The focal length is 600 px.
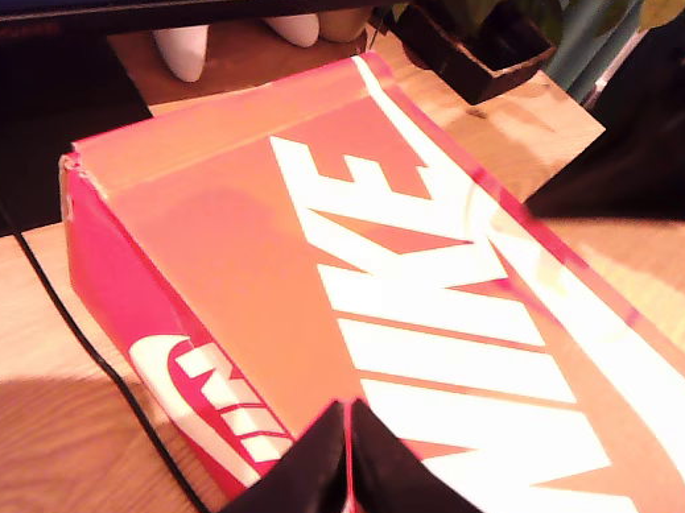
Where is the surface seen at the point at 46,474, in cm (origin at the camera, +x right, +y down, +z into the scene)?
(-15.1, 11.2, 29.9)

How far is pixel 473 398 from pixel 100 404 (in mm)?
203

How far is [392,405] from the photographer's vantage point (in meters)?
0.260

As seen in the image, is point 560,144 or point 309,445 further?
point 560,144

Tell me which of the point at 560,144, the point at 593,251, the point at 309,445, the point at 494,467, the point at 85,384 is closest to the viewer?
the point at 309,445

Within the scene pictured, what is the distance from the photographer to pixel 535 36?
658mm

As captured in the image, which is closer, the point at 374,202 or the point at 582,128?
the point at 374,202

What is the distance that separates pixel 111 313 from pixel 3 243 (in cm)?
9.7

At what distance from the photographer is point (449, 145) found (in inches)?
15.10

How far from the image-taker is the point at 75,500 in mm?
296

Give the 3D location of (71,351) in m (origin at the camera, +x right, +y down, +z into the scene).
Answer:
(-0.156, 0.055, 0.340)

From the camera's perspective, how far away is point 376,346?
0.906ft

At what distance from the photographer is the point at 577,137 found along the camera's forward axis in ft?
2.102

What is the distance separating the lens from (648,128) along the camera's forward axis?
0.271 m

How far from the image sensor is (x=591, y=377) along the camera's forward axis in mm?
305

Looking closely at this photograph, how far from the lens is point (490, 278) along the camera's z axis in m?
0.324

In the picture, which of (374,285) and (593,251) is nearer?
(374,285)

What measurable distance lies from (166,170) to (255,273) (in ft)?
0.229

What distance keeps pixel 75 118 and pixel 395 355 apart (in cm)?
30.2

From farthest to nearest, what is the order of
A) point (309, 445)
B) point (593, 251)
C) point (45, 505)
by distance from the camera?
point (593, 251)
point (45, 505)
point (309, 445)

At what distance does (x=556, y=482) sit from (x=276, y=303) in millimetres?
148

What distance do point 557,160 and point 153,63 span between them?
0.389 metres

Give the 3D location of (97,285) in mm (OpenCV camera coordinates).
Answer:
(-134, 16, 325)
